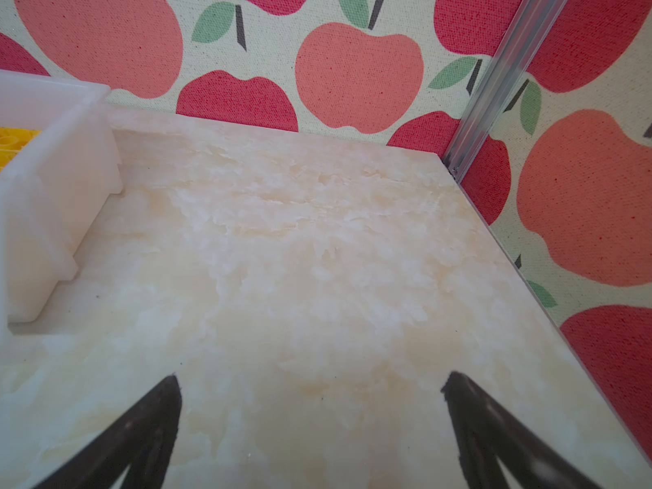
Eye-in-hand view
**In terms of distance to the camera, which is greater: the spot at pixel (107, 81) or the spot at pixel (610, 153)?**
the spot at pixel (107, 81)

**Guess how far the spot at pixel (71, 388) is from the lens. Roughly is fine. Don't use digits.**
fourteen centimetres

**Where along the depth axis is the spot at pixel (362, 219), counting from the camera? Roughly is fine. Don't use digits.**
twenty-nine centimetres

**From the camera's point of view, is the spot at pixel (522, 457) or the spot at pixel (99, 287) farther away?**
the spot at pixel (99, 287)

